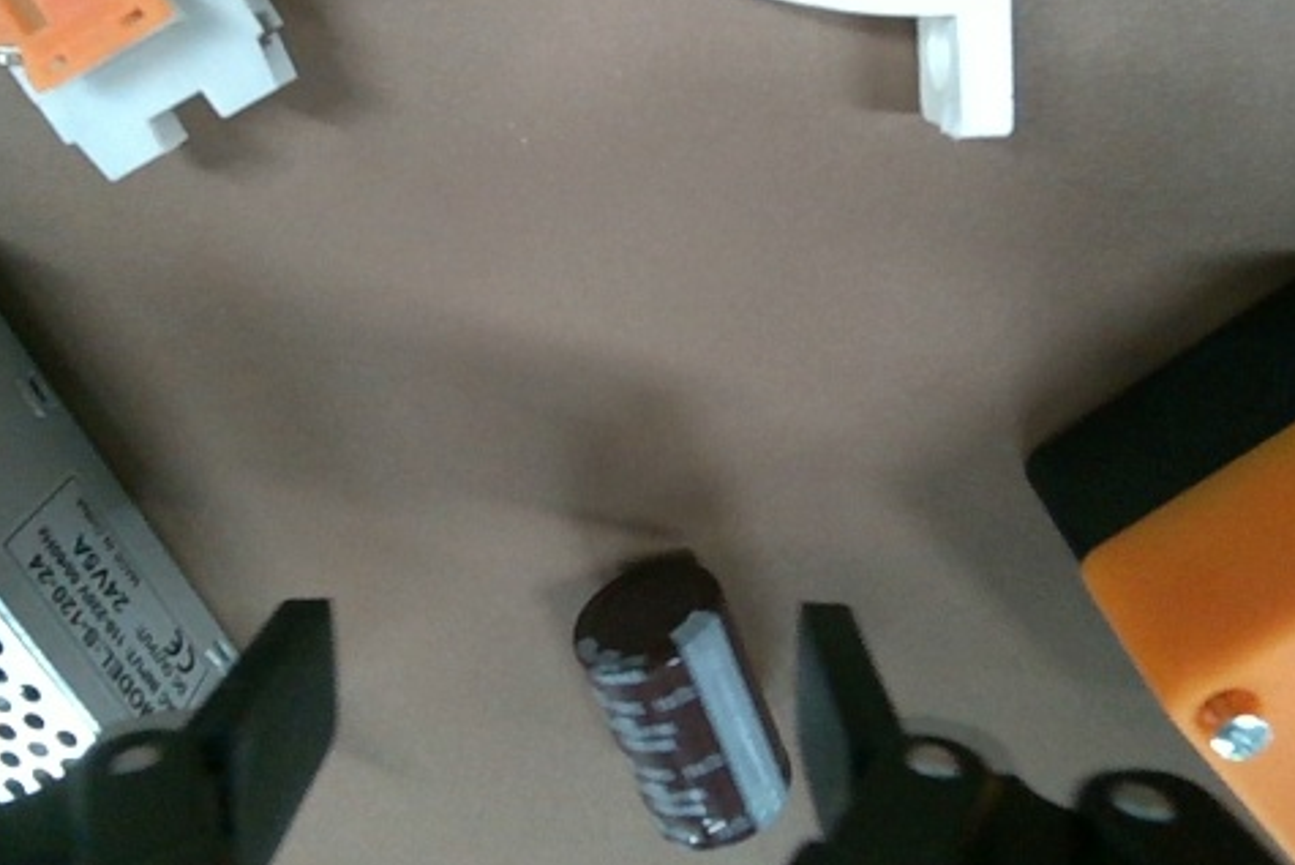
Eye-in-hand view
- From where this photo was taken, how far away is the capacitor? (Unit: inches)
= 7.1
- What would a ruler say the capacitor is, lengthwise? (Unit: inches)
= 2.1
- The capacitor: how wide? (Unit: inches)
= 1.0
